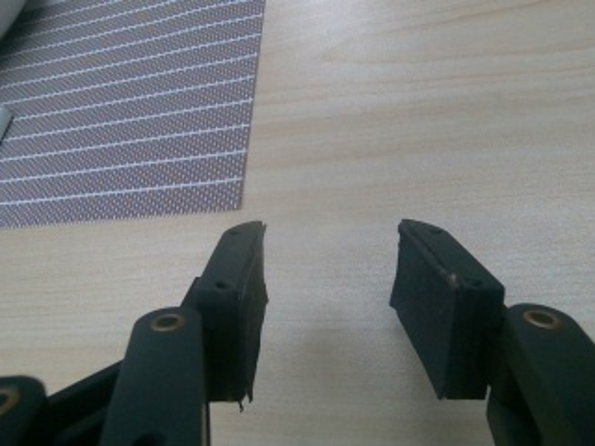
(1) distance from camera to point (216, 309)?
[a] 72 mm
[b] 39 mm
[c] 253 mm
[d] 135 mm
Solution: [a]
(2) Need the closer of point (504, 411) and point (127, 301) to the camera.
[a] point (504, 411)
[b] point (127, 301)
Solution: [a]
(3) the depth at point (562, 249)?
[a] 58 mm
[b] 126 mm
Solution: [b]
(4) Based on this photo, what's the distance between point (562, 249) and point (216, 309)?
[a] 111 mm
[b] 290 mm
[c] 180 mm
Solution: [a]
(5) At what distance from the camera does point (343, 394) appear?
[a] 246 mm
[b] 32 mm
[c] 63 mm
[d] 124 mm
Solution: [d]
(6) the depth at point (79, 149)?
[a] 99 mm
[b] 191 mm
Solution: [b]
